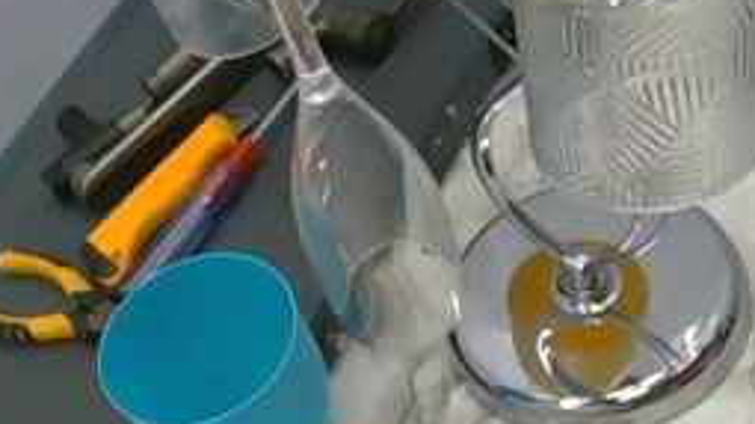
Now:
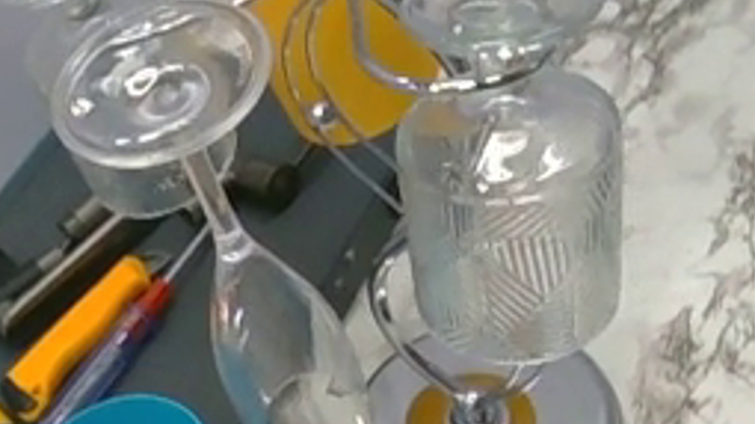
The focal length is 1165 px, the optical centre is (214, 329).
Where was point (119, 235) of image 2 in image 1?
[204, 93]
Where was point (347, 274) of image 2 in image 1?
[448, 132]
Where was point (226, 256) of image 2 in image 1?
[310, 98]
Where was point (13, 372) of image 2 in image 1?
[93, 236]
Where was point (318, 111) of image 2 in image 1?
out of view
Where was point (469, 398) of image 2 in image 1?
[578, 262]
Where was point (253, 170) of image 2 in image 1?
[347, 20]
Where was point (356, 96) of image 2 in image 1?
out of view
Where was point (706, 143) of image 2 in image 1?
out of view
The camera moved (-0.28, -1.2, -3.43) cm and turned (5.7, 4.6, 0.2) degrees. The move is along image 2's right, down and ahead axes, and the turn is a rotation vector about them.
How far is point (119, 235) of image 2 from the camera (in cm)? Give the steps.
In image 1: (204, 93)
Lens distortion: small
Without the rotation = (204, 93) rotated by (-5.7, -4.6, -0.2) degrees = (110, 211)
Parallax in y = 211 - 235 = -24 px
Pixels from centre = 211 - 329 = -118 px
Depth = (focal length · move down - pixels from centre · move ahead) / parallax = (1165 · (-1.2) - (-118) · (-3.43)) / (-24) = (-1398 - 404.74) / (-24) = -1802.74 / (-24) = 75.1 cm
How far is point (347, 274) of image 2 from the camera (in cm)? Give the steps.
In image 1: (448, 132)
Lens distortion: small
Without the rotation = (448, 132) rotated by (-5.7, -4.6, -0.2) degrees = (349, 251)
Parallax in y = 251 - 274 = -23 px
Pixels from centre = 251 - 329 = -78 px
Depth = (focal length · move down - pixels from centre · move ahead) / parallax = (1165 · (-1.2) - (-78) · (-3.43)) / (-23) = (-1398 - 267.54) / (-23) = -1665.54 / (-23) = 72.4 cm
